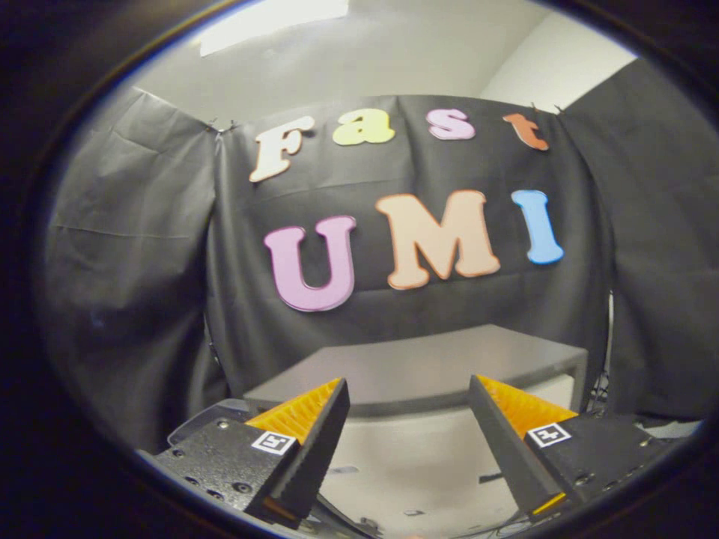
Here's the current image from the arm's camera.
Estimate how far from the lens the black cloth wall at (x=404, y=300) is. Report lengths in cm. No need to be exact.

Depth: 65 centimetres.

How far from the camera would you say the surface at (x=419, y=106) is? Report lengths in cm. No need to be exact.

75 centimetres.

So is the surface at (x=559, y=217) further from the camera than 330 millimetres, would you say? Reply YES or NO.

YES

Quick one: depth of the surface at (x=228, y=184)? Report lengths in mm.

Estimated at 801 millimetres.

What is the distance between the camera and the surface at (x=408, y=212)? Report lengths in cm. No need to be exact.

Estimated at 67 centimetres.

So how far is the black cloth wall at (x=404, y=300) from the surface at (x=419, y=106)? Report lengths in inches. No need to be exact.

Estimated: 34 inches.

